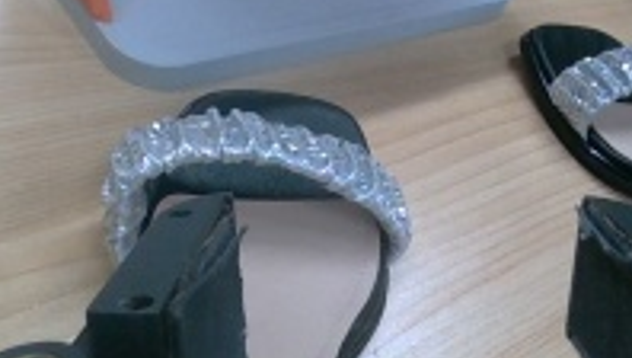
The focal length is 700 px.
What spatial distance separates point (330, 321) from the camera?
207 mm

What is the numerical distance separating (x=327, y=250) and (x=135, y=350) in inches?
6.17

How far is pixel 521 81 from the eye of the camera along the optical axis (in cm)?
36.3

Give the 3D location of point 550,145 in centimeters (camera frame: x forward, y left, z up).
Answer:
(33.3, -11.4, 1.6)

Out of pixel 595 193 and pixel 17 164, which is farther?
pixel 595 193

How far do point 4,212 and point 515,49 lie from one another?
272 millimetres

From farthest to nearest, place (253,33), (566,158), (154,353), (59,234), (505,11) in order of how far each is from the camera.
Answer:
(505,11) > (566,158) > (253,33) > (59,234) > (154,353)

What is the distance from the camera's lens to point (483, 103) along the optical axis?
0.338 metres

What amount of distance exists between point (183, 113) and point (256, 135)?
6.7 centimetres

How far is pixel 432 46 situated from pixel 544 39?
0.192 feet

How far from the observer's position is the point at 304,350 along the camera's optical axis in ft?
0.639

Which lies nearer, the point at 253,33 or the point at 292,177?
the point at 292,177

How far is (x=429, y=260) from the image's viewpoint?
0.260 meters

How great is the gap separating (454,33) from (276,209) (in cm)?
18.1

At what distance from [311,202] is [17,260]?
9.5cm

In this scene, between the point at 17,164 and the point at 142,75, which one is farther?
the point at 142,75

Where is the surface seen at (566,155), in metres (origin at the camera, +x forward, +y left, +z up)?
(0.331, -0.122, 0.011)

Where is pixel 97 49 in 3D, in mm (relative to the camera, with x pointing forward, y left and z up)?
(282, 84, 49)

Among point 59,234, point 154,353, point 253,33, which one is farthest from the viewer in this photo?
point 253,33

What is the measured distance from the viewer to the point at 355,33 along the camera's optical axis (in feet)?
1.081

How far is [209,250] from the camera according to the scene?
9.3 cm

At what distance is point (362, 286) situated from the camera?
0.222 m

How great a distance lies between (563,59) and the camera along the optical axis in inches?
13.84
